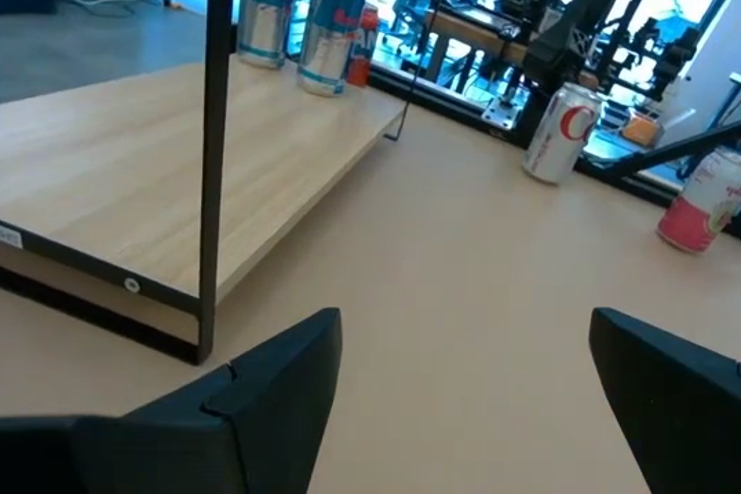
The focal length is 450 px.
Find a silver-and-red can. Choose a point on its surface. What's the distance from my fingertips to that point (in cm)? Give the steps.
Where the fingertips would meet: pixel (467, 328), depth ≈ 11.0 cm
Silver-and-red can: pixel (722, 182), depth ≈ 51.7 cm
Ahead = object depth - fingertip depth = 51.7 - 11.0 = 40.7 cm
Right of the fingertips ≈ 33.6 cm
Down from the fingertips ≈ -9.9 cm
Total distance = sqrt(ahead^2 + right^2 + down^2) = sqrt(40.7^2 + 33.6^2 + (-9.9)^2) = 53.7 cm
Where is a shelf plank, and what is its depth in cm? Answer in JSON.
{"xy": [92, 147], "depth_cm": 27.0}
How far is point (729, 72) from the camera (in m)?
3.08
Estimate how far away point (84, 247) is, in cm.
20.8
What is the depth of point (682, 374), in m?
0.07
